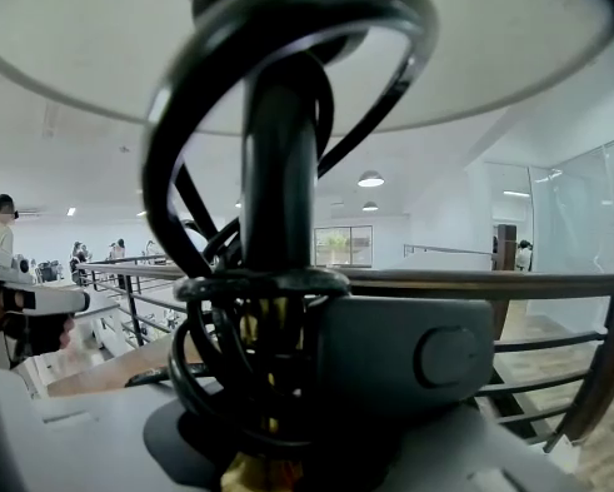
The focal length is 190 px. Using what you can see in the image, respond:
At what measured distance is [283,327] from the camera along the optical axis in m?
0.089

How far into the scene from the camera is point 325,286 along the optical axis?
90mm

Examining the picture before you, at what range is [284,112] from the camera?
0.296 ft

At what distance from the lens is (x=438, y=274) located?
0.470m

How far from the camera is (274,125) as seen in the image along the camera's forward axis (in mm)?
91

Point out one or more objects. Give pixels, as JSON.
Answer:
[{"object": "black cord", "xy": [201, 329]}, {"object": "black stem", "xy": [281, 168]}]

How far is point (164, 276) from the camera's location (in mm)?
843
